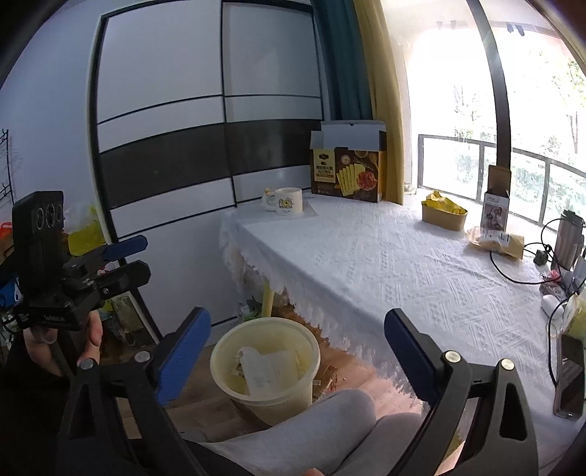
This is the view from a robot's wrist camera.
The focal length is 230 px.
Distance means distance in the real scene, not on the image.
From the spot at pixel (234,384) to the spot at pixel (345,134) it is 101.1 cm.
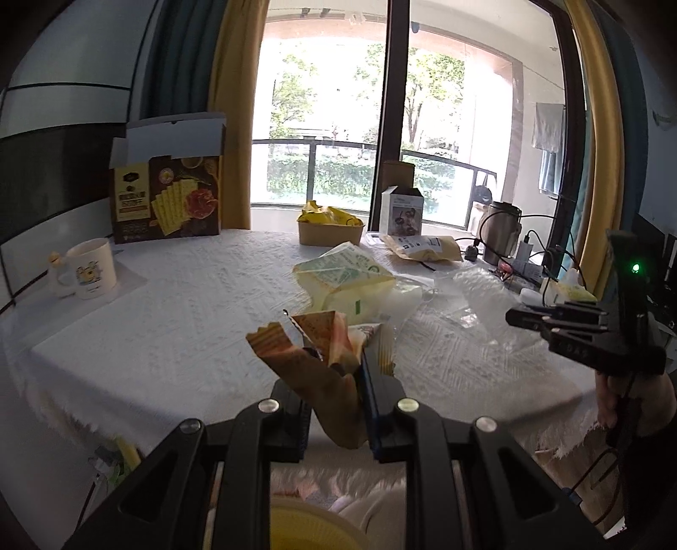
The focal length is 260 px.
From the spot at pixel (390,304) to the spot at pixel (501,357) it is 16.9 cm.
